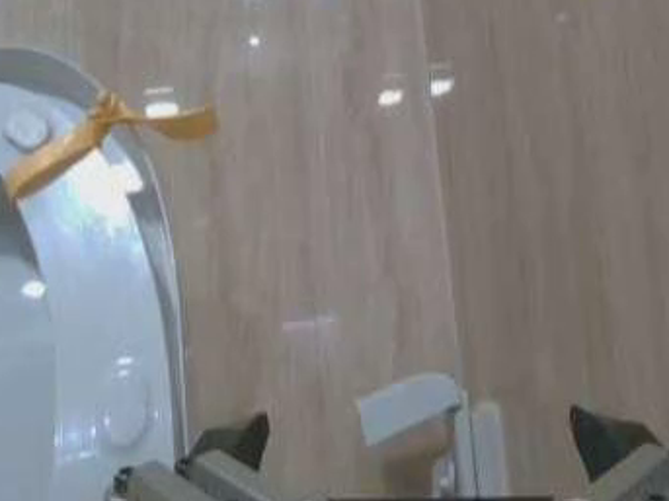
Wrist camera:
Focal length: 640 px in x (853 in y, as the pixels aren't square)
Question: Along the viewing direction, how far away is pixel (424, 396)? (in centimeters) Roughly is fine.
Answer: 68 cm

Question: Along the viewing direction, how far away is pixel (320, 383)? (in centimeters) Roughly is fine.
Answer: 80 cm

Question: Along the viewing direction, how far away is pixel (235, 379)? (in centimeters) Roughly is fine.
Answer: 80 cm

